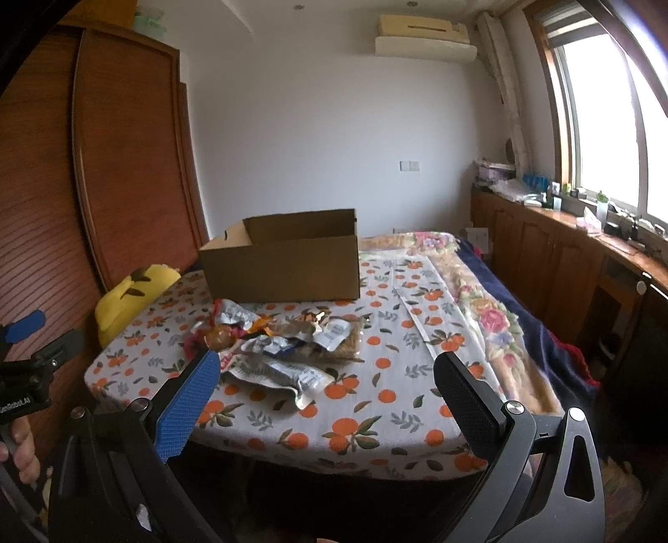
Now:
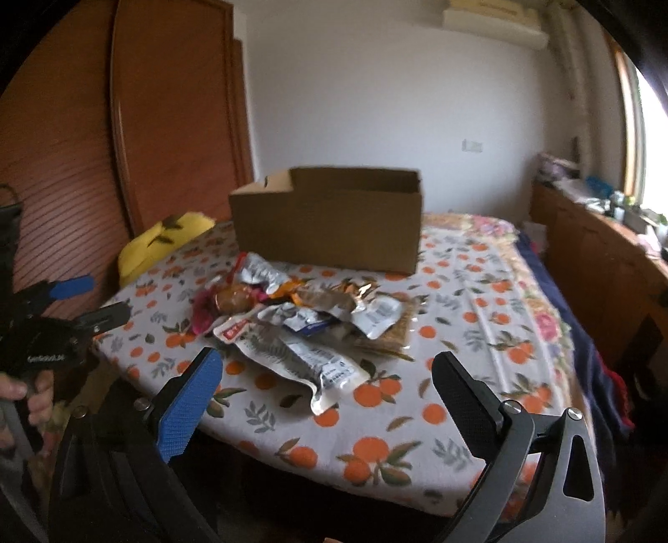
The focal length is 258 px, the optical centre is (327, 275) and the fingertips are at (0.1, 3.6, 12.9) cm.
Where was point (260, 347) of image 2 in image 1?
[249, 371]
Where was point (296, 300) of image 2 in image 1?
[268, 332]
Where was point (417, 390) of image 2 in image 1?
[371, 382]
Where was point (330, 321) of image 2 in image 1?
[298, 344]
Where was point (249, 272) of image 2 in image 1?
[227, 315]
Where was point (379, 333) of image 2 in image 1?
[335, 346]
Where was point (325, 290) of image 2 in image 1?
[289, 321]
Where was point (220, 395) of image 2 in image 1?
[225, 411]
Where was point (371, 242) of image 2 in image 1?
[320, 278]
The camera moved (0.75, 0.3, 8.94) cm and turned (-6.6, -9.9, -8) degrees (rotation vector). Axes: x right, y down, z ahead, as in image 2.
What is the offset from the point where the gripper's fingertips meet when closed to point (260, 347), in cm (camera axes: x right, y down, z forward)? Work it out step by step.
Match in image 1: (249, 371)
Lens distortion: too large to triangulate
Depth ≈ 25.2 cm
Right of the camera ≈ -6.9 cm
Down from the camera ≈ 7.4 cm
From the fingertips = (right, down, depth) - fingertips = (-6.9, 7.4, 25.2) - (0.1, 3.6, 12.9) = (-7.0, 3.8, 12.3) cm
Between the fingers? no
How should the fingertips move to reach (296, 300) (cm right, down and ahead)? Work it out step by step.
Match in image 1: (268, 332)
Lens distortion: too large to triangulate
Depth ≈ 31.0 cm
Right of the camera = (x - centre x) * depth / focal length = (296 - 327) * 31.0 / 258 = -3.7 cm
Down from the camera = (y - centre y) * depth / focal length = (300 - 275) * 31.0 / 258 = 3.0 cm
From the fingertips = (right, down, depth) - fingertips = (-3.7, 3.0, 31.0) - (0.1, 3.6, 12.9) = (-3.8, -0.6, 18.1) cm
Between the fingers? no
